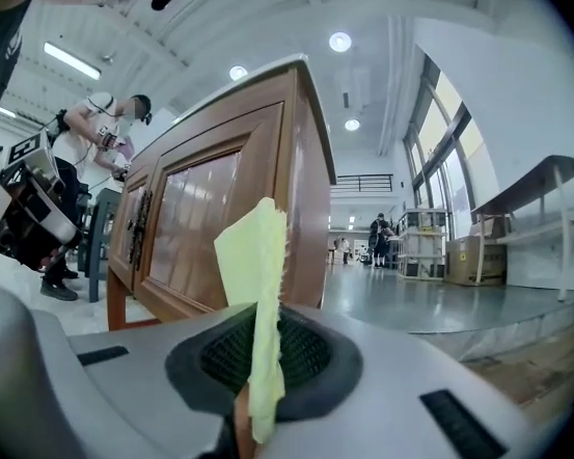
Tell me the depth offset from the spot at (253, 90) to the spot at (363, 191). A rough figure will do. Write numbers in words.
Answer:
Five hundred forty-nine centimetres.
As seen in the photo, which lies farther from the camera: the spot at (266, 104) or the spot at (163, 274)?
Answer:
The spot at (163, 274).
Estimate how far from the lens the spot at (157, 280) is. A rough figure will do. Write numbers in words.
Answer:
Eighteen centimetres.
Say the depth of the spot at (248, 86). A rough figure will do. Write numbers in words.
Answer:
Eighteen centimetres.
